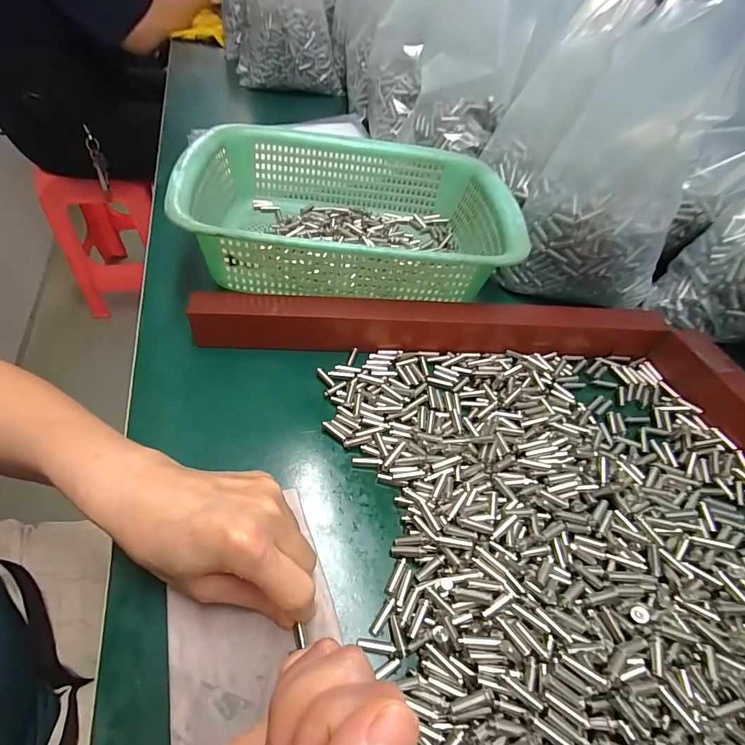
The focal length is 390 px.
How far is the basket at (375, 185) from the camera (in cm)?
38.2
